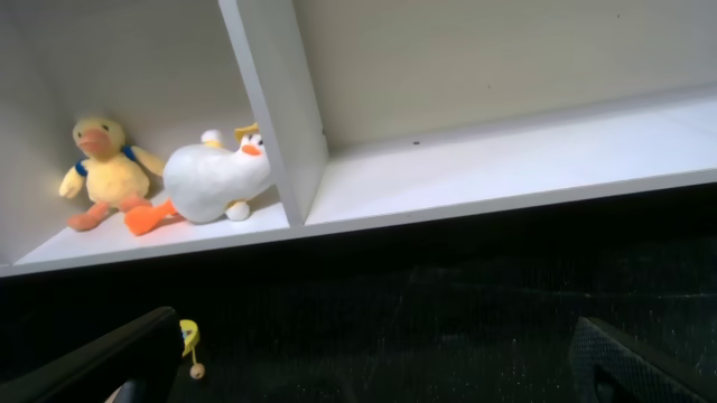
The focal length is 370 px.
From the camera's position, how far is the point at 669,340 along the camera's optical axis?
0.854ft

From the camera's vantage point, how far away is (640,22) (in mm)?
420

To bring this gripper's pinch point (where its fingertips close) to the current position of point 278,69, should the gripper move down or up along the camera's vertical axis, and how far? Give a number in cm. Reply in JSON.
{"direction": "up", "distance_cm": 15.3}

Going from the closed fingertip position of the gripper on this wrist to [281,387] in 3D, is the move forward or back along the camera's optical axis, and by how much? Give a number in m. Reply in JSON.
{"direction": "forward", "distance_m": 0.191}

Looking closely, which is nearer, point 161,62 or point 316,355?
point 316,355

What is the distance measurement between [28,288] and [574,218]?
0.701 meters

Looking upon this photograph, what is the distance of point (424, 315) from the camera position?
0.324m

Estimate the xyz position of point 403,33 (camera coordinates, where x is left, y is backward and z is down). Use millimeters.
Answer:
(-56, -431, -203)

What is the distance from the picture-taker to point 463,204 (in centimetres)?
30.5

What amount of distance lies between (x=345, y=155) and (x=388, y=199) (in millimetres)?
151

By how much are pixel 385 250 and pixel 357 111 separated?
0.186 meters

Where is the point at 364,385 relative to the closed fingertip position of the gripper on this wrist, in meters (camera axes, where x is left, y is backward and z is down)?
(-0.006, -0.179, 0.102)

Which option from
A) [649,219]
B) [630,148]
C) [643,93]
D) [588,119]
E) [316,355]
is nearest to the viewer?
[316,355]

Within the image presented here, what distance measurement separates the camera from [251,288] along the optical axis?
40.5cm

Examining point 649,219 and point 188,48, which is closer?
point 649,219

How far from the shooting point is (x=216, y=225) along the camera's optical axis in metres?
0.357

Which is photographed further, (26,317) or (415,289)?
(26,317)

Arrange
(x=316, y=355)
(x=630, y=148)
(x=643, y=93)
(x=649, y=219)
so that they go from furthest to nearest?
1. (x=643, y=93)
2. (x=649, y=219)
3. (x=630, y=148)
4. (x=316, y=355)

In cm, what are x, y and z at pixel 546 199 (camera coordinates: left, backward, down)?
(-15.5, -29.9, -0.4)

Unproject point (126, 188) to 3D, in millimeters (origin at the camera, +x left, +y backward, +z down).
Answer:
(275, -435, -19)

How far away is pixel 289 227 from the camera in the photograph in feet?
1.072

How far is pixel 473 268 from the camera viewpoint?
0.363 m

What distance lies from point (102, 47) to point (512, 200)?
47.8cm

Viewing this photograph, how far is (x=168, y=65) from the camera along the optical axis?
0.433 m

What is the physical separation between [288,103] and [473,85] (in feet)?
0.813

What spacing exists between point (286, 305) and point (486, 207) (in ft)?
0.706

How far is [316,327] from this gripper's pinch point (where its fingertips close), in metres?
0.255
